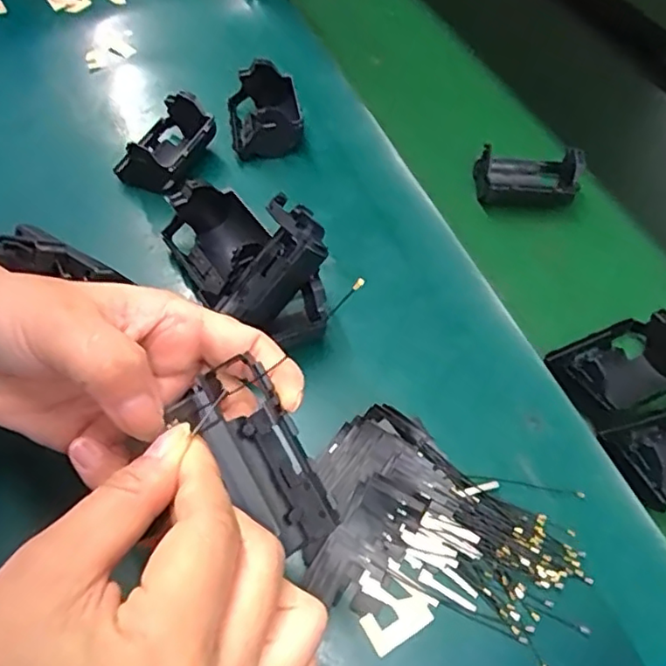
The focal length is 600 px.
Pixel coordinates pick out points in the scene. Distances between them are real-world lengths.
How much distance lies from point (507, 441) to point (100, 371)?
0.722ft

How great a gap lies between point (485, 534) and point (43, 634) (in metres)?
0.20

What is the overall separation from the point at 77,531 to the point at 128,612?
3.1cm

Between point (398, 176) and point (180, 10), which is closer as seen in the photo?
point (398, 176)

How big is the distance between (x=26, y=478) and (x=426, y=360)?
227 mm

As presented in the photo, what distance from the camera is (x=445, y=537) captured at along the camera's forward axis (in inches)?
11.08

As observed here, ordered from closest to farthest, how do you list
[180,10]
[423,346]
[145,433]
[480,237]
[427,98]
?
1. [145,433]
2. [423,346]
3. [480,237]
4. [427,98]
5. [180,10]

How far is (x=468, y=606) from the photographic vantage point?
10.67 inches

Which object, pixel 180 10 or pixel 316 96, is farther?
pixel 180 10

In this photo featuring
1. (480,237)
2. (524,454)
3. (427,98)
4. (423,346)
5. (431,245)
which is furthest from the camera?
(427,98)

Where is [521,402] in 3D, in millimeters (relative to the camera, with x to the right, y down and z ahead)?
(105, 39, 333)

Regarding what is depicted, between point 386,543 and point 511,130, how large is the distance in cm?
36.9

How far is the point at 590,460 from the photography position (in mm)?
308

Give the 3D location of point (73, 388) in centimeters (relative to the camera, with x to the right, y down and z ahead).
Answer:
(-9.8, 2.1, 22.6)

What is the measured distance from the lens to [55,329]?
0.19 metres

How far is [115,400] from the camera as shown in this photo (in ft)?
0.61

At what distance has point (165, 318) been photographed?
0.22m

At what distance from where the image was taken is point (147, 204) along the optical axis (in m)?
0.43

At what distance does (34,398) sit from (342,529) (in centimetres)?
14.7

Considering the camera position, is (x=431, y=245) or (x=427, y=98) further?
(x=427, y=98)

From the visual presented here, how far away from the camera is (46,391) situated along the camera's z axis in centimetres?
22.3

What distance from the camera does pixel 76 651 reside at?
0.429ft

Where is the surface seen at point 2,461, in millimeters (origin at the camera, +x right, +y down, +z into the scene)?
(-171, 67, 309)
